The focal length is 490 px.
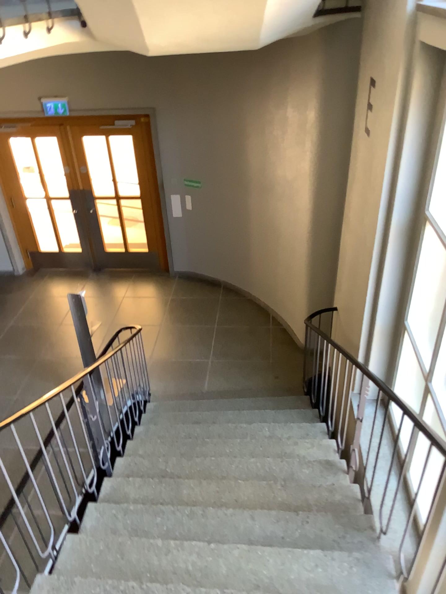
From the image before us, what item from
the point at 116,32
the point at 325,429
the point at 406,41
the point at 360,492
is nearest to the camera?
the point at 406,41

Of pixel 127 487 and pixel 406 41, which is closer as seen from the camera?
pixel 406 41

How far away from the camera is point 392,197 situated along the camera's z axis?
128 inches

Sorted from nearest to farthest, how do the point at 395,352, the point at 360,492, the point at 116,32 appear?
the point at 360,492 → the point at 116,32 → the point at 395,352

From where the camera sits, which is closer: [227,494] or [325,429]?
[227,494]

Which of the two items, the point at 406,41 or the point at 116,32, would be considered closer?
the point at 406,41

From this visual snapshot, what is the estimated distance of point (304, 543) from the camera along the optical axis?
2451mm

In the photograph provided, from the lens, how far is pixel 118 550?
2.43m

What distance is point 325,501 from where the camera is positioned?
9.36 ft

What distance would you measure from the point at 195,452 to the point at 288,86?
11.6ft

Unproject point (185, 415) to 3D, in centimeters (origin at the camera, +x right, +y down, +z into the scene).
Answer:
(-32, 112, 438)

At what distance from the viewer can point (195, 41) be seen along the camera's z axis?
3.42m

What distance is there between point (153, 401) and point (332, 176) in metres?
2.77

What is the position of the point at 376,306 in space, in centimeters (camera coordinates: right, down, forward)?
(118, 12, 375)

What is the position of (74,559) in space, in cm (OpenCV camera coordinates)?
(-70, 128, 234)

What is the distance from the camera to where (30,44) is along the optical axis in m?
3.47

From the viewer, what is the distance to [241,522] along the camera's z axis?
2.63 meters

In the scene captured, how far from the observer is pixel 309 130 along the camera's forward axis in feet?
15.5

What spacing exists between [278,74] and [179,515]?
4.13m

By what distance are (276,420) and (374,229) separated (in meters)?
1.83

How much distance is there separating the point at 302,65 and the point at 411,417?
3.59m

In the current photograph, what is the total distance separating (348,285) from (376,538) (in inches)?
81.4

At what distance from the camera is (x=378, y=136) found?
3.41m
